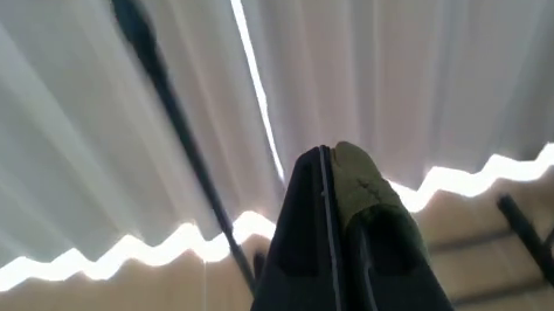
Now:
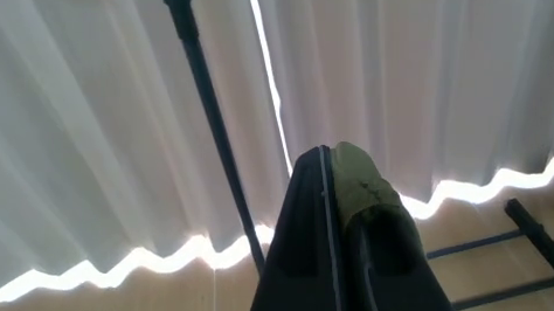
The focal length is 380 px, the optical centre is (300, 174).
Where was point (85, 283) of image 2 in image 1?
[77, 274]
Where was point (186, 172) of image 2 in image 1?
[170, 170]
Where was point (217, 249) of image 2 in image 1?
[207, 237]
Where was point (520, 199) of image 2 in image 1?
[513, 195]
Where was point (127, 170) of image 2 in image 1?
[109, 168]
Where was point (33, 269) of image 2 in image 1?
[22, 256]
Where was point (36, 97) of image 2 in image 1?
[5, 98]
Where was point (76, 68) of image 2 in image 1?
[43, 70]
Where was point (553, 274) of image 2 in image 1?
[539, 275]
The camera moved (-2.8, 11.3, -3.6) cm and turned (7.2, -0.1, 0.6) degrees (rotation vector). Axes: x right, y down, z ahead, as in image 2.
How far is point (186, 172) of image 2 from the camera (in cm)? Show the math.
Match in image 1: (170, 170)
Lens distortion: small
With the camera's turn undone = (170, 170) rotated by (-7.2, 0.1, -0.6) degrees = (170, 219)
Shift in y = 219 - 172 = 47 px
Pixels from centre = 219 - 174 = 45 px
Depth = (focal length * move down - pixels from centre * move ahead) / shift = (380 * 11.3 - 45 * (-3.6)) / 47 = (4294 - (-162)) / 47 = 4456 / 47 = 94.8 cm
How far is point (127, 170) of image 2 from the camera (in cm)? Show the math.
Match in image 1: (109, 168)
Lens distortion: small
With the camera's turn undone = (109, 168) rotated by (-7.2, 0.1, -0.6) degrees = (109, 218)
Shift in y = 218 - 170 = 48 px
Pixels from centre = 218 - 174 = 44 px
Depth = (focal length * move down - pixels from centre * move ahead) / shift = (380 * 11.3 - 44 * (-3.6)) / 48 = (4294 - (-158.4)) / 48 = 4452.4 / 48 = 92.8 cm
